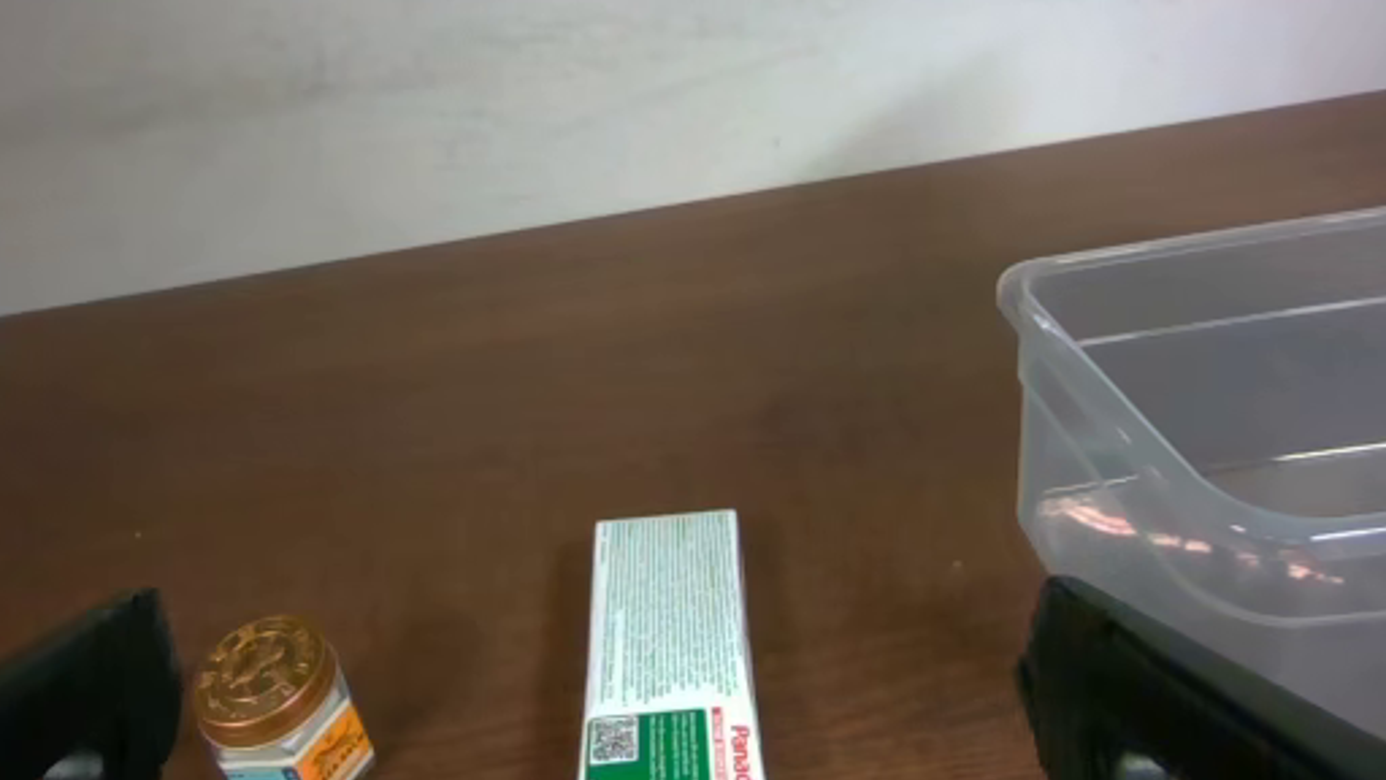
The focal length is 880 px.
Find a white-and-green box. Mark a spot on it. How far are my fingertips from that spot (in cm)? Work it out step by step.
Where the fingertips would meet: pixel (600, 631), depth ≈ 9.5 cm
White-and-green box: pixel (664, 640), depth ≈ 26.8 cm
Forward = object depth - fingertip depth = 26.8 - 9.5 = 17.3 cm
Right of the fingertips ≈ 1.8 cm
Down from the fingertips ≈ 6.4 cm
Straight-line distance = √(forward² + right² + down²) = √(17.3² + 1.8² + 6.4²) = 18.5 cm
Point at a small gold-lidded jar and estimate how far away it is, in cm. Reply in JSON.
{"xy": [277, 702], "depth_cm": 23.9}
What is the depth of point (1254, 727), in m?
0.063
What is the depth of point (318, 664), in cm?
24.8
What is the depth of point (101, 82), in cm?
56.8
